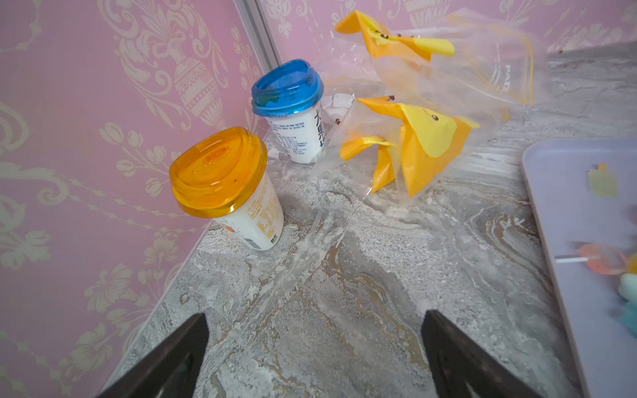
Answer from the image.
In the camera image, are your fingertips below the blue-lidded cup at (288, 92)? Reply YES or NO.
YES

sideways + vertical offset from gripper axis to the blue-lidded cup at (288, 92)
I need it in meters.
0.031 m left; 0.072 m up

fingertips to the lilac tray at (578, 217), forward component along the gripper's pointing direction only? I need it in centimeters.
approximately 9.9 cm

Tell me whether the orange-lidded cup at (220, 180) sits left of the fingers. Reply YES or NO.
YES

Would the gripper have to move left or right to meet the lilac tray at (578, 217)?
right

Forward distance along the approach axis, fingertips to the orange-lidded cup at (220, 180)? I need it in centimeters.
approximately 10.5 cm

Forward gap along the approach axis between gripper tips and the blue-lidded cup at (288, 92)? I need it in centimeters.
approximately 21.7 cm

